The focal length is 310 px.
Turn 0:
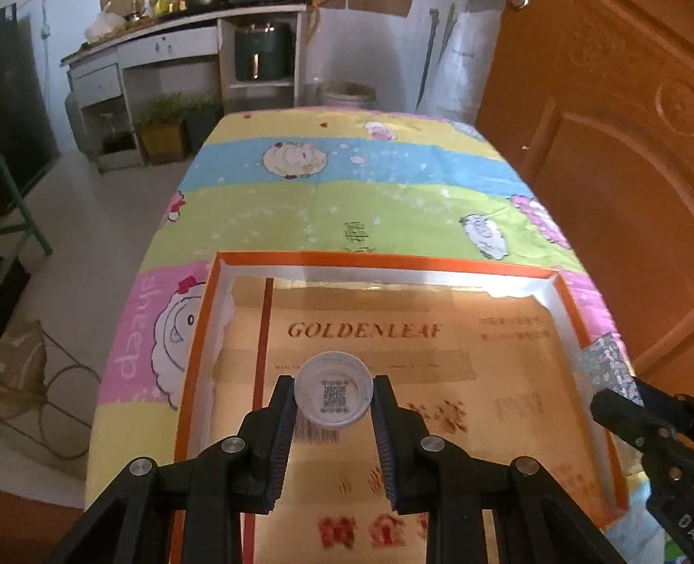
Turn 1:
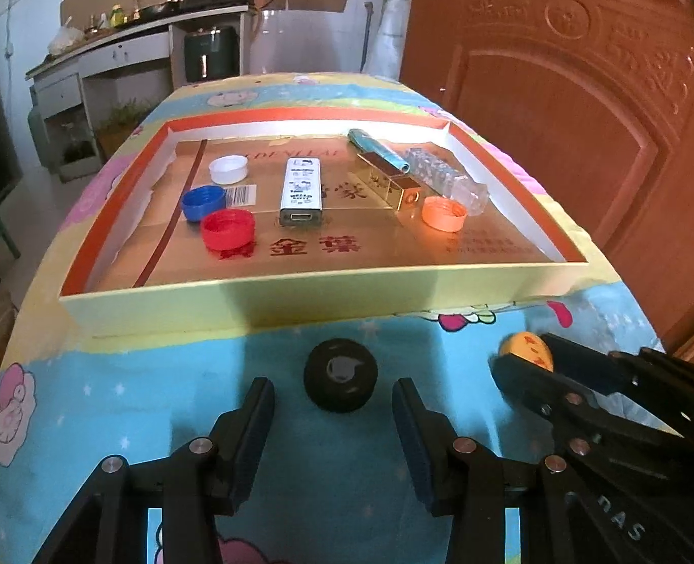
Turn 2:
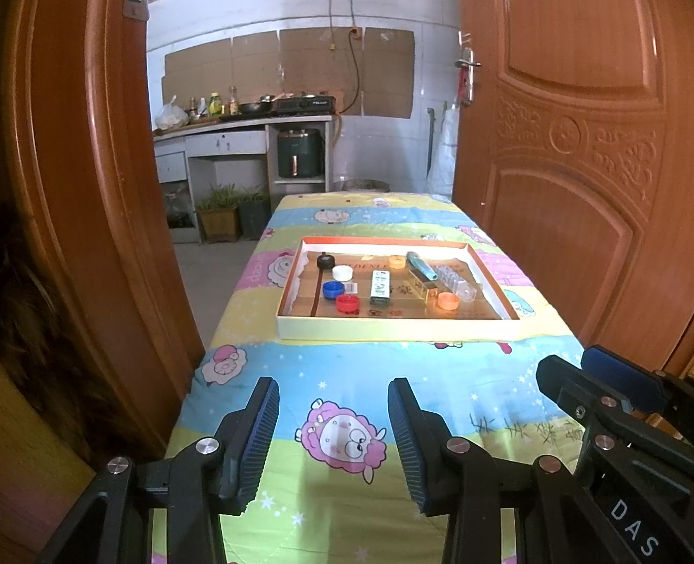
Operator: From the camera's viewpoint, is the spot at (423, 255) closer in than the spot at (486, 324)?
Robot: no
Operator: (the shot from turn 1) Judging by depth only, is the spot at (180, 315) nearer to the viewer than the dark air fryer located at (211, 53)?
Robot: yes
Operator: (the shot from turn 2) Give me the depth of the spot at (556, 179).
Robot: Roughly 604 millimeters.
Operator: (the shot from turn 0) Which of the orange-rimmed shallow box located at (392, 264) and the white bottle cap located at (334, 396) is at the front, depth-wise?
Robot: Should be the white bottle cap.
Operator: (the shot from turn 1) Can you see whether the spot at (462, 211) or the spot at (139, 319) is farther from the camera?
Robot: That's the spot at (462, 211).
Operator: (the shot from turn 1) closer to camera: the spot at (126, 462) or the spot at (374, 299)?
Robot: The spot at (126, 462) is closer to the camera.
